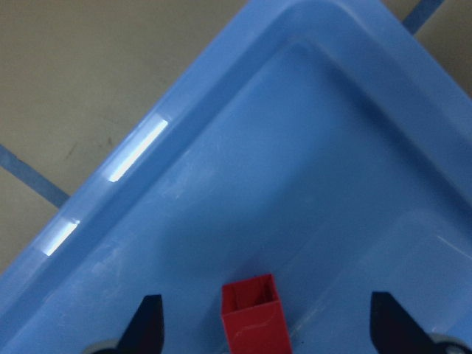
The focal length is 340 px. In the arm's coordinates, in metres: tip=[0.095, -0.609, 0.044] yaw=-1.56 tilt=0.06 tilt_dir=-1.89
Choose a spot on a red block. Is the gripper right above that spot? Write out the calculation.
Red block: pixel (253, 317)
Spot straight below the gripper: (255, 264)
Error right in the image ≈ -0.005 m
Error up in the image ≈ -0.011 m
Image right, in the arm's axes = (cos(yaw), sin(yaw)) = (cos(-1.56), sin(-1.56)) = (0.011, -1.000)
Image up, in the arm's axes = (-sin(yaw), cos(yaw)) = (1.000, 0.011)
Move = error right * image right + error up * image up = -0.005 * (0.011, -1.000) + (-0.011) * (1.000, 0.011) = (-0.011, 0.005) m
Target = tip + move = (0.095, -0.609) + (-0.011, 0.005) = (0.084, -0.604) m
Distance to move = sqrt((-0.011)^2 + 0.005^2) = 0.012 m
Lined up (within 0.02 m)? 0.012 < 0.02, so yes
